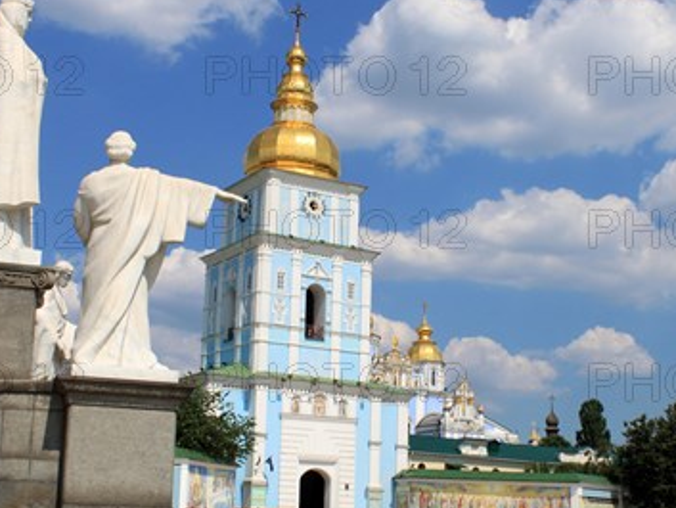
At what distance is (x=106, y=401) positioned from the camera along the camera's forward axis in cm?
1198

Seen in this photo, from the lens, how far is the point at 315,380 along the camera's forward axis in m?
67.4

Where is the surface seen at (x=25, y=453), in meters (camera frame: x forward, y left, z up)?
(12.00, 3.07, -1.97)

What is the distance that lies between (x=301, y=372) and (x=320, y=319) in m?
3.98

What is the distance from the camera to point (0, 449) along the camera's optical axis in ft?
39.5

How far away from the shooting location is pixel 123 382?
39.2ft

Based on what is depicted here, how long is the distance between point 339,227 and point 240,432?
603 inches

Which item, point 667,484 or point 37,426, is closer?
point 37,426

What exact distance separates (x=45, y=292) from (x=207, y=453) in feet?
151

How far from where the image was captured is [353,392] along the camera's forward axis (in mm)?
68748

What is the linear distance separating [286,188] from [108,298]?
5840 centimetres

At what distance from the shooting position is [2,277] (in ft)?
46.6

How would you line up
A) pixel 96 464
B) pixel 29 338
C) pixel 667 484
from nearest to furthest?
pixel 96 464 < pixel 29 338 < pixel 667 484

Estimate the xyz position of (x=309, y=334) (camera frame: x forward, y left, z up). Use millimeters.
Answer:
(70498, 1672, -4702)

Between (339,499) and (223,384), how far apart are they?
906 centimetres

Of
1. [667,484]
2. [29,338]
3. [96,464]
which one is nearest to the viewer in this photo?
[96,464]

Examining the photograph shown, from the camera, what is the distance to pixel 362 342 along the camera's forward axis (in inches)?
2784

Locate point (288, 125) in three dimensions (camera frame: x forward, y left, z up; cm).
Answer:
(7403, 303, 783)

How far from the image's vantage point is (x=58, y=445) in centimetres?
1204

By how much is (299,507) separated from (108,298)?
2186 inches

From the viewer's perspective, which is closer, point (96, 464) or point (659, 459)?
point (96, 464)

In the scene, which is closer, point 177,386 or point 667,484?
point 177,386

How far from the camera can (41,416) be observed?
1205cm
